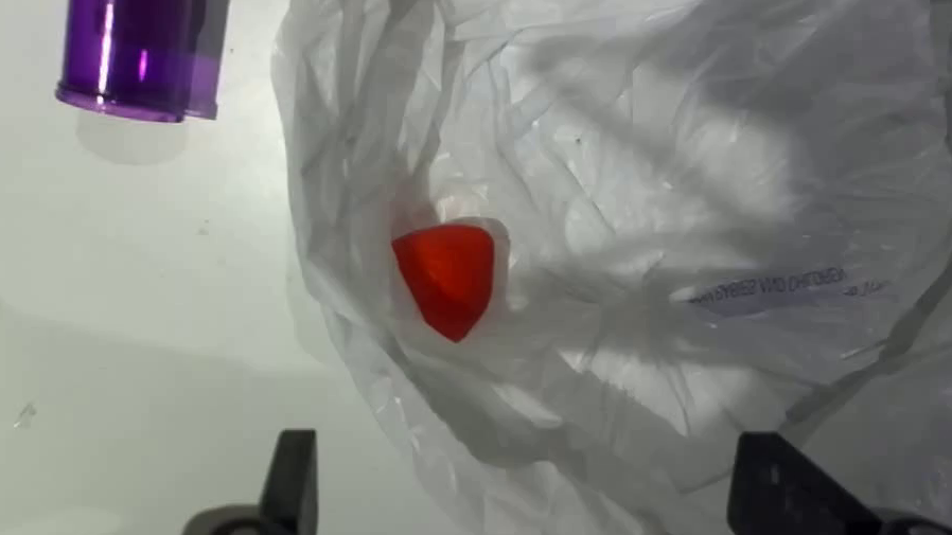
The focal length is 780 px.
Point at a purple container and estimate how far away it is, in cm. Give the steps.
Position in the image: (145, 7)
Edges: (67, 26), (221, 47)
Apparent span = sqrt((221 - 67)^2 + (47 - 26)^2) = 155 px
Real span ≈ 5.6 cm
Depth = focal length * real span / apparent span = 780 * 5.6 / 155 = 28.2 cm
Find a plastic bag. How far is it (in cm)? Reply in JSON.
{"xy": [705, 129], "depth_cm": 27.4}
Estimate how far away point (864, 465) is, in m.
0.280
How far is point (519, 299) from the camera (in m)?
0.302
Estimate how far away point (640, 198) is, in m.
0.285
